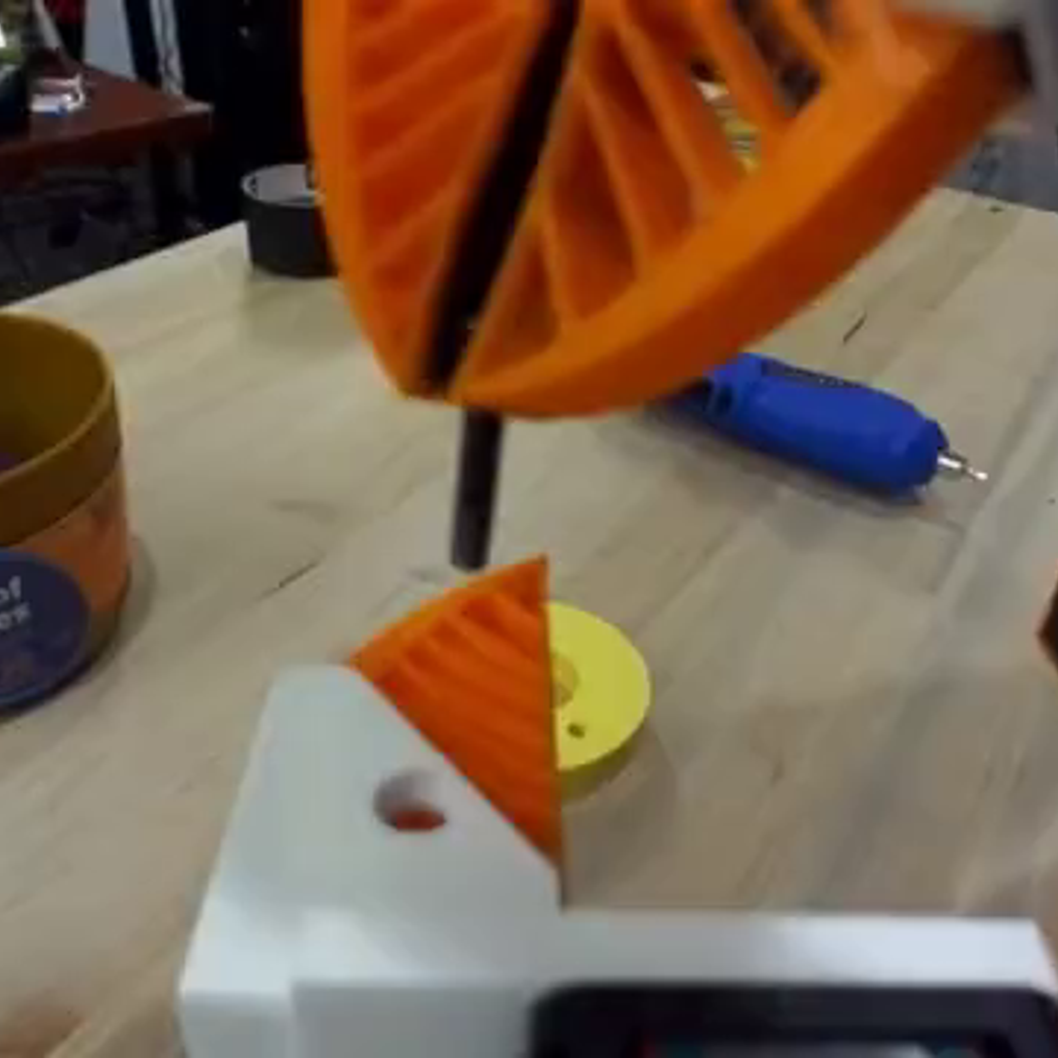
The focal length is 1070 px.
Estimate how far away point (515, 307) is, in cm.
12.9
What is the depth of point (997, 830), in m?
0.361
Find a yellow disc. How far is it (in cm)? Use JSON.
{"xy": [598, 665], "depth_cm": 39.4}
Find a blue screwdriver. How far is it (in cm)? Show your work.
Position in the image: (818, 421)
Edge pixels: (818, 468), (847, 382)
Size in the image = sqrt((847 - 818)^2 + (468 - 382)^2) = 91 px
Physical size ≈ 4.4 cm
Depth = focal length * physical size / size in the image = 1070 * 4.4 / 91 = 51.7 cm
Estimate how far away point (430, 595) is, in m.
0.448
